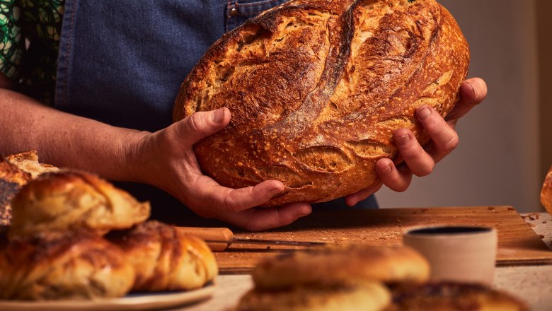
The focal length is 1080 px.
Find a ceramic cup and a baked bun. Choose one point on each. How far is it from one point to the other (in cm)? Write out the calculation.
Ceramic cup: at (456, 251), depth ≈ 85.1 cm
Baked bun: at (342, 267), depth ≈ 76.5 cm
Difference in the image plane ≈ 9.5 cm
Depth difference = 85.1 - 76.5 = 8.6 cm
Straight-line distance = √(difference in the image plane² + depth difference²) = √(9.5² + 8.6²) = 12.8 cm
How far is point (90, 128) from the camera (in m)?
1.24
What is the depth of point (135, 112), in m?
1.27
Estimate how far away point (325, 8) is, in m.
1.18
